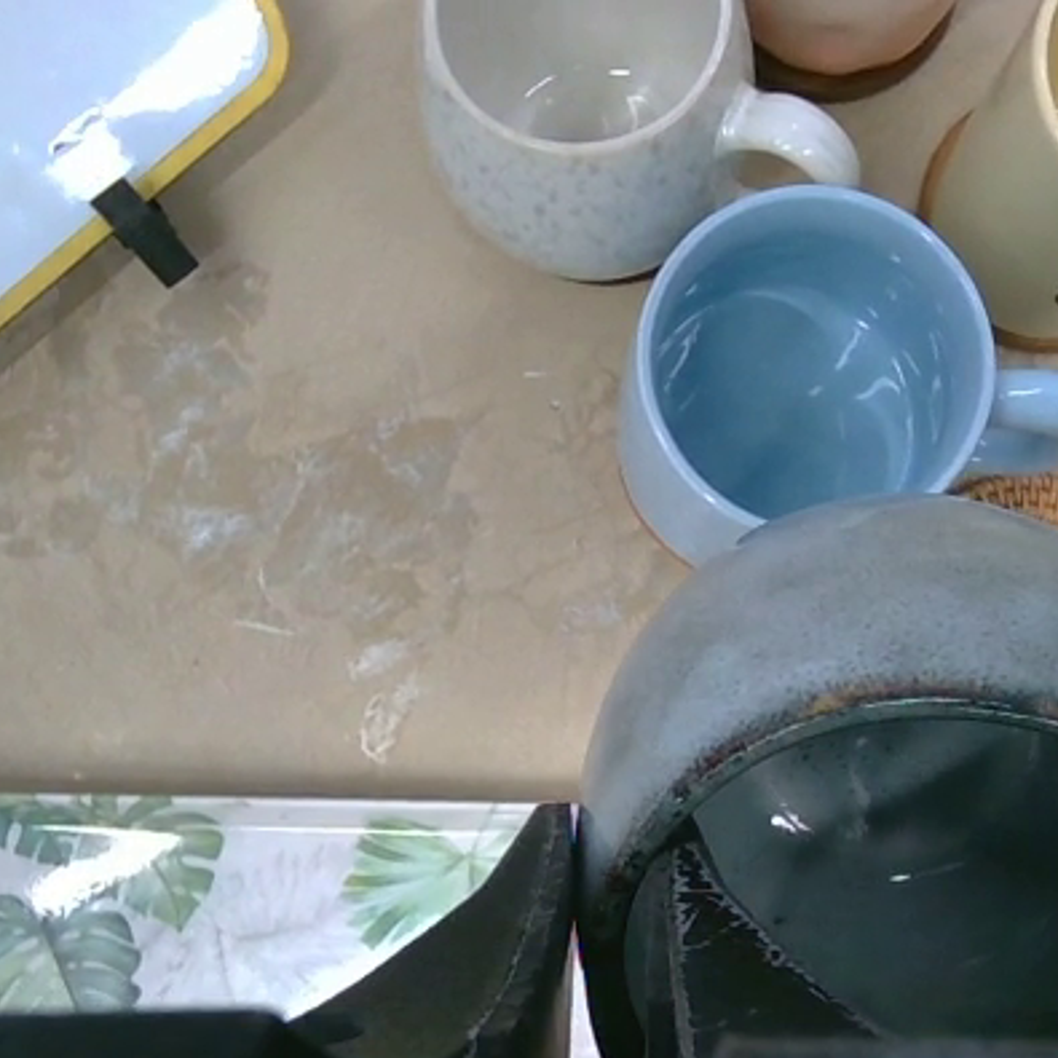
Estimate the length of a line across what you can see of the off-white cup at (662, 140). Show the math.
True size ≈ 11.2 cm
Edges: (429, 140), (847, 140)
Apparent size = 847 - 429 = 418 px
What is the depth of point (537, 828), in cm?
13.1
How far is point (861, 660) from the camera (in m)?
0.11
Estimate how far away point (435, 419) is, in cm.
34.9
